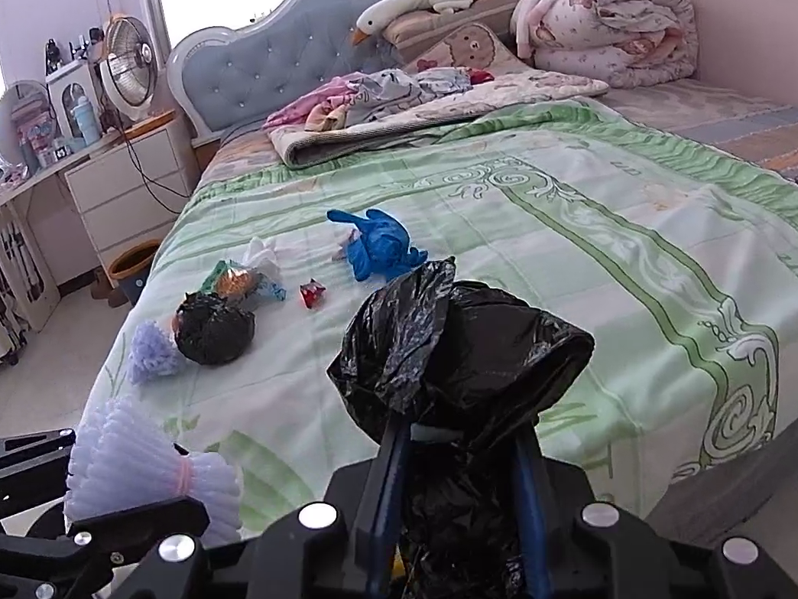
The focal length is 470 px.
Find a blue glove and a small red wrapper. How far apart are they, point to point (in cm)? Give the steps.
Blue glove: at (380, 247), depth ≈ 51.5 cm
Small red wrapper: at (313, 293), depth ≈ 48.9 cm
Difference across the image ≈ 8.7 cm
Depth difference = 51.5 − 48.9 = 2.6 cm
Total distance = √(difference across the image² + depth difference²) = √(8.7² + 2.6²) = 9.1 cm
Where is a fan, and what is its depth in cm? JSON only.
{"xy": [128, 63], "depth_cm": 147.6}
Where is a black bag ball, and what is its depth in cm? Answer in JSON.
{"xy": [215, 331], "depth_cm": 40.9}
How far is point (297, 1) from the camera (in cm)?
181.7
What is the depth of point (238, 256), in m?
0.64
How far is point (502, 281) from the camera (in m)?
0.48
